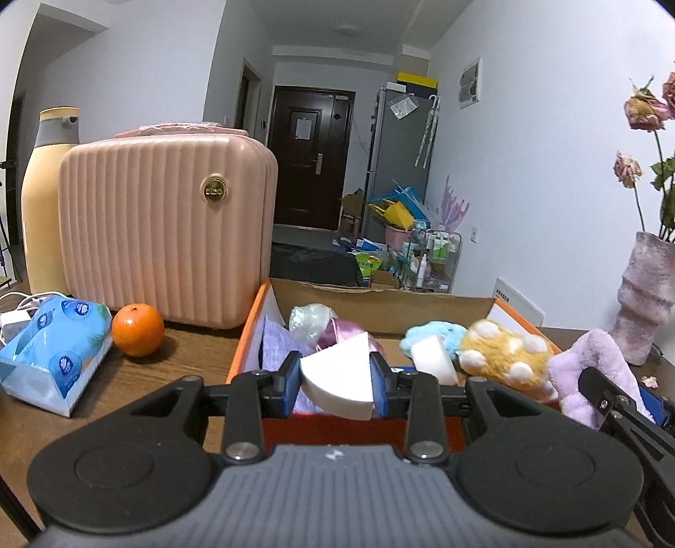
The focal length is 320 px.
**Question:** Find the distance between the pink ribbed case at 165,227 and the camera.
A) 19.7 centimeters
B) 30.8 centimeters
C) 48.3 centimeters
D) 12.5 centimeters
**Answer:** B

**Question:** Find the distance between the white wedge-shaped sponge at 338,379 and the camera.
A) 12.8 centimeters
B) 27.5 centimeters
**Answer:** A

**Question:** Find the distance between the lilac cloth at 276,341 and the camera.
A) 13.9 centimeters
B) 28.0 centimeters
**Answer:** B

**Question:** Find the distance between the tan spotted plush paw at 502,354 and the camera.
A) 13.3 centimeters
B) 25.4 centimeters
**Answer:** B

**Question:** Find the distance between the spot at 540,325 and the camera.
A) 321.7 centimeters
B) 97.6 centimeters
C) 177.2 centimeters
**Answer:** B

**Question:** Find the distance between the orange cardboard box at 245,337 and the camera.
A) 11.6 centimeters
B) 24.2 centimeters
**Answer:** B

